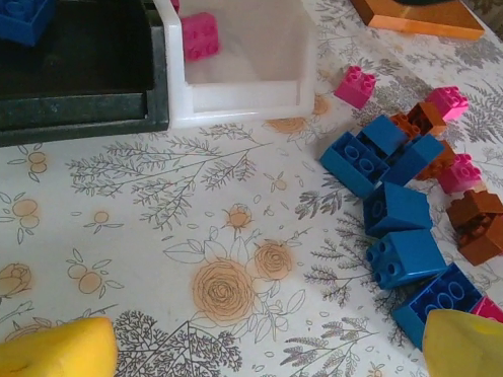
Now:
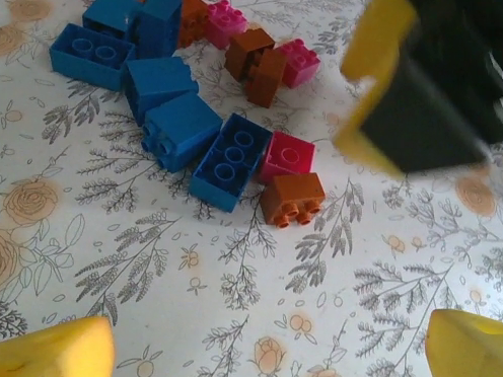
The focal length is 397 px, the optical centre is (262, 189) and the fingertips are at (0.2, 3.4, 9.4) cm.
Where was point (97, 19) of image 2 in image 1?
[370, 137]
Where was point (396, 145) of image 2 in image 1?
out of view
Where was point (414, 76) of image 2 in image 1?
out of view
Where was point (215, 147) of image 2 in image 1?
[431, 287]
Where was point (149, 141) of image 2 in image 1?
[377, 254]
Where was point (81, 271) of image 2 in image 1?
[291, 339]
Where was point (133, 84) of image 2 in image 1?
[383, 203]
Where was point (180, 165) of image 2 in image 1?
[391, 286]
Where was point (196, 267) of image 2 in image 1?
out of view
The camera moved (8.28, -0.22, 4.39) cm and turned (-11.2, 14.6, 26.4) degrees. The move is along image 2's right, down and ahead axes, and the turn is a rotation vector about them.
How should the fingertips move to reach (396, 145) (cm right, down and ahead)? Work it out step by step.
In image 1: out of view, so can't triangulate
Depth by eye ~ 16.8 cm
Right of the camera = (x - centre x) * depth / focal length = (396 - 262) * 16.8 / 397 = 5.7 cm
Down from the camera = (y - centre y) * depth / focal length = (145 - 189) * 16.8 / 397 = -1.9 cm
Offset = (right, down, depth) - fingertips = (5.7, -1.9, 16.8) - (0.2, 3.4, 9.4) = (5.5, -5.3, 7.4) cm
Would closing now pinch that exact spot? no
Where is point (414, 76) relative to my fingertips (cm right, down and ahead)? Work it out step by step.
In image 1: out of view, so can't triangulate
Depth by eye ~ 14.4 cm
Right of the camera = (x - centre x) * depth / focal length = (414 - 262) * 14.4 / 397 = 5.5 cm
Down from the camera = (y - centre y) * depth / focal length = (76 - 189) * 14.4 / 397 = -4.1 cm
Offset = (right, down, depth) - fingertips = (5.5, -4.1, 14.4) - (0.2, 3.4, 9.4) = (5.3, -7.5, 5.0) cm
Would closing now pinch that exact spot? no
